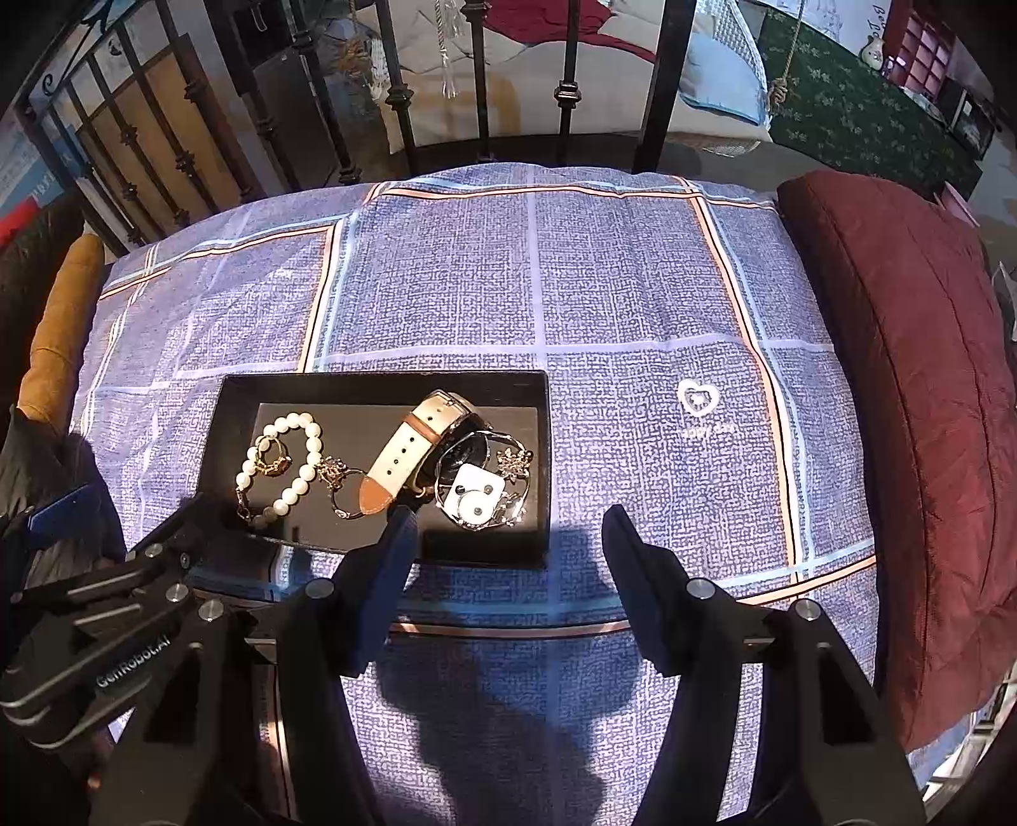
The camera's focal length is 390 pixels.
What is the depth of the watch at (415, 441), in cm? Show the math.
Real size ≈ 6.7 cm
Opposite edges: (359, 497), (461, 397)
Size in pixels = √((461 − 359)² + (497 − 397)²) = 143 px
Distance = focal length × real size / size in pixels = 390 × 6.7 / 143 = 18.3 cm
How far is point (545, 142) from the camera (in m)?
0.834
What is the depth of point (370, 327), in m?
0.263
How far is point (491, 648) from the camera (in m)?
0.180
